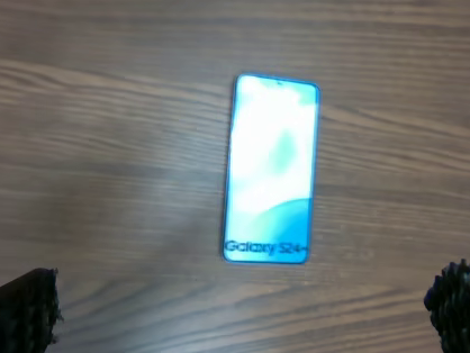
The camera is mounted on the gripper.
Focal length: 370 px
* **the phone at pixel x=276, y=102 distance (gripper tips):** 0.237 m
